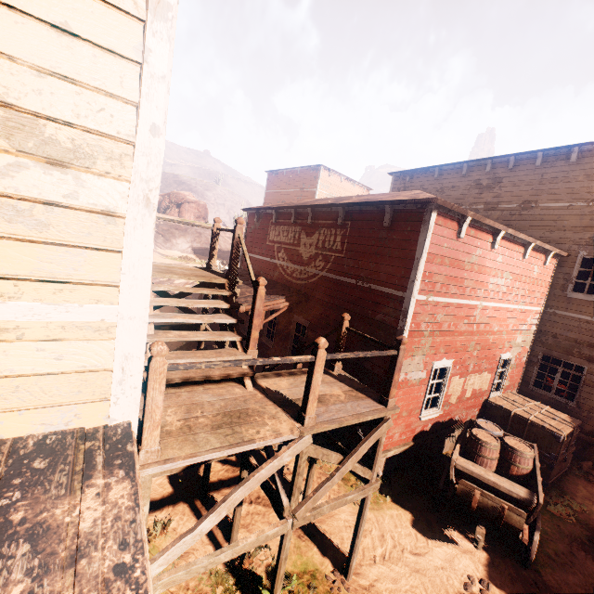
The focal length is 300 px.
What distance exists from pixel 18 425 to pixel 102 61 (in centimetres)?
213

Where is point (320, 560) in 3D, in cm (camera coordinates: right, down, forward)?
(45, 496, 560)

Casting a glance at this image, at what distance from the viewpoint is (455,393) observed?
8.91 meters

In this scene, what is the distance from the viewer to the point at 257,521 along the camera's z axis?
20.2 feet

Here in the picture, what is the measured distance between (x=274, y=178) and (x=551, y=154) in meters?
24.8

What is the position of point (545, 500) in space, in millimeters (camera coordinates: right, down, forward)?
(6903, 5664, 8258)

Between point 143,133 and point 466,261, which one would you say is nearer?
point 143,133

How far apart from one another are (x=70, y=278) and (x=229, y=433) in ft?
8.20

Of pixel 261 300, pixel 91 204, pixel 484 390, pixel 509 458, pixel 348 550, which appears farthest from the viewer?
pixel 484 390

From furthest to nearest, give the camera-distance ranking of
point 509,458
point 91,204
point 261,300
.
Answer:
point 509,458, point 261,300, point 91,204

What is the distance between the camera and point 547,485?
28.7ft

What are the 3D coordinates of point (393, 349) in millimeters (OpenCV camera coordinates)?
(1541, 841, 4766)

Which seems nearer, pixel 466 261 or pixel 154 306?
pixel 154 306

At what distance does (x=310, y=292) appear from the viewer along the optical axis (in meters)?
9.96

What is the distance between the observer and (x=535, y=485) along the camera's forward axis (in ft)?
21.0

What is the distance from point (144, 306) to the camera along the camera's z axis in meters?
1.96

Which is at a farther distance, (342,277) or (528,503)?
(342,277)

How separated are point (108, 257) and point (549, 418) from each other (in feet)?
41.4

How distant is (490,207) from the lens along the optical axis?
13.4m

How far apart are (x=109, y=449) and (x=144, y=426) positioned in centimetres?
101

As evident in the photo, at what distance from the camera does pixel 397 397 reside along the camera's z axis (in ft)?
24.2

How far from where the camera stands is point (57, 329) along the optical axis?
5.75 feet

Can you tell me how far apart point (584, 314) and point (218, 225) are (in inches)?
507
